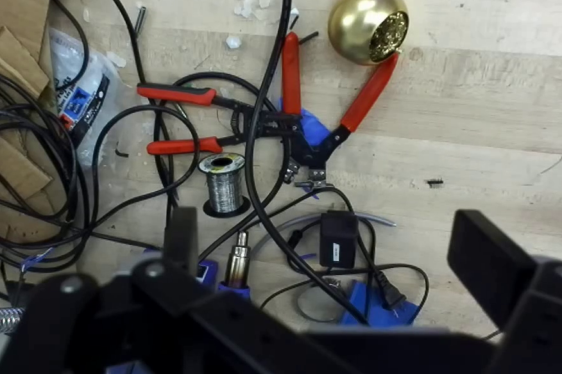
<question>Looking at the black adapter at pixel (338, 221), how wide is it? Give it in millimetres. No need to be exact. Say it as you would aloud.</question>
<answer>thirty-seven millimetres</answer>
<question>What distance is the round gold container from the camera at? Give it in millimetres. No need to be exact. Say it as you would aloud.</question>
<answer>three hundred seventy-four millimetres</answer>
<question>Quick one: depth of the black adapter at pixel (338, 221)? Give it in millimetres. No need to be exact. Say it as you would aloud.</question>
<answer>four hundred ninety-four millimetres</answer>
